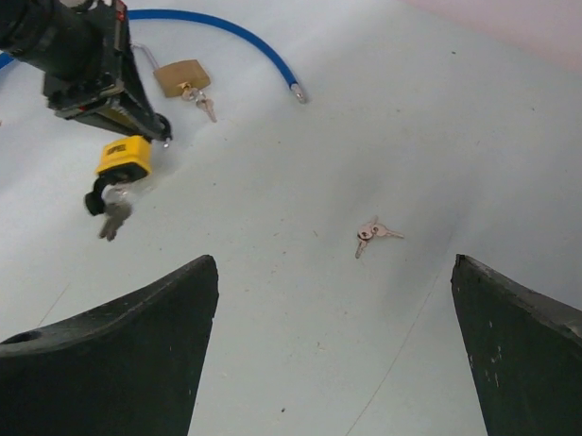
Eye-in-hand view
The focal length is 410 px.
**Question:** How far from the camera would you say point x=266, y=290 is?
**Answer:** 35.9 centimetres

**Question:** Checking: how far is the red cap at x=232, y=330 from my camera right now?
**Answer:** red cap not found

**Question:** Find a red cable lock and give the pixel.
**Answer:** no red cable lock in this image

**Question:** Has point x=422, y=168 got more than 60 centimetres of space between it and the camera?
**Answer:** no

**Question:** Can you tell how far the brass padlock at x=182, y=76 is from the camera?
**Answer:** 51.2 centimetres

